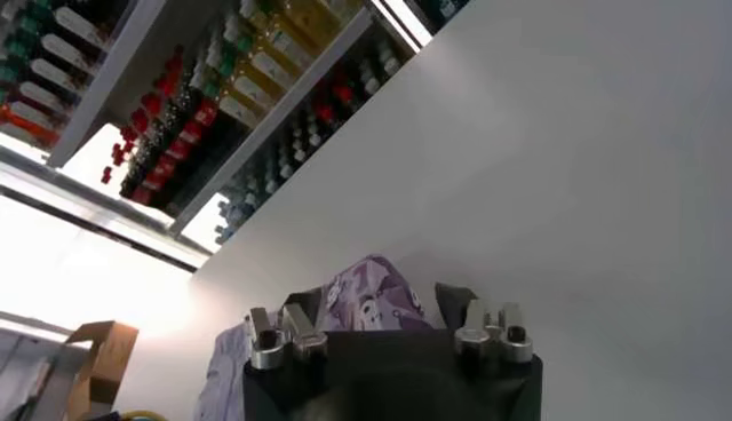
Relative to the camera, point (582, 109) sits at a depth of 0.24 metres.
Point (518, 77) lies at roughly 0.29 metres from the camera.
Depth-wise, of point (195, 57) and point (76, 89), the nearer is point (76, 89).
